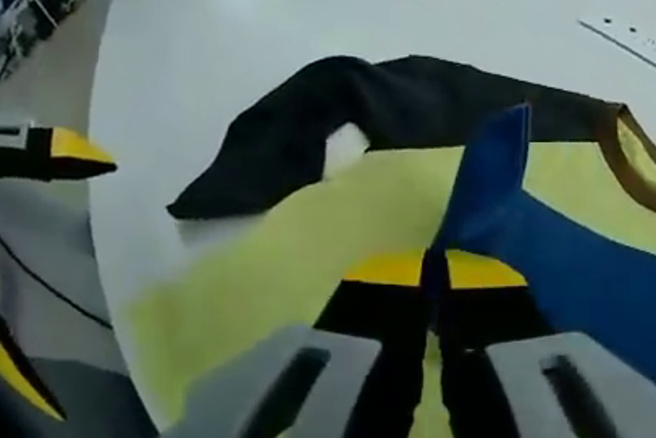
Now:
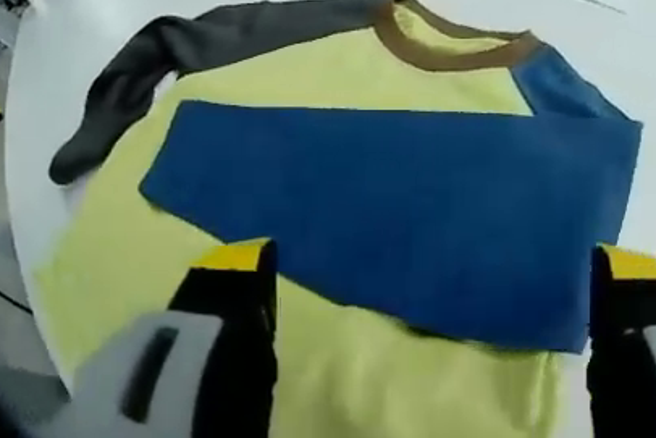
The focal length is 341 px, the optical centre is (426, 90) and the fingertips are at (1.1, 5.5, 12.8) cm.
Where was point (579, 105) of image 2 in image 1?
out of view
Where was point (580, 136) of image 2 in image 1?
out of view
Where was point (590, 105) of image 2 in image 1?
out of view
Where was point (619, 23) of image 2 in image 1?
out of view
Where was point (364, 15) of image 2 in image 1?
[589, 125]
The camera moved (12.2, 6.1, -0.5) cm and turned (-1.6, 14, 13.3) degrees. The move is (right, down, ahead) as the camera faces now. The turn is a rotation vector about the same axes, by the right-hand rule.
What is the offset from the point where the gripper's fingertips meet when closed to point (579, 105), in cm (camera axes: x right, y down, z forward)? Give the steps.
Same point in image 1: out of view, so can't triangulate
Depth by eye ~ 21.4 cm
Right of the camera ~ 10.4 cm
Down from the camera ~ 1.1 cm
Offset = (right, down, depth) - fingertips = (10.4, 1.1, 21.4) - (1.1, 5.5, 12.8) = (9.3, -4.4, 8.6) cm
If I closed now, would that point be between the fingertips? no
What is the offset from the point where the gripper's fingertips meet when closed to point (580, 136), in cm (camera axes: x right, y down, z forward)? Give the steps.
Same point in image 1: out of view, so can't triangulate
Depth by eye ~ 19.5 cm
Right of the camera ~ 9.6 cm
Down from the camera ~ 2.9 cm
Offset = (right, down, depth) - fingertips = (9.6, 2.9, 19.5) - (1.1, 5.5, 12.8) = (8.5, -2.6, 6.7) cm
If I closed now, would that point be between the fingertips? no
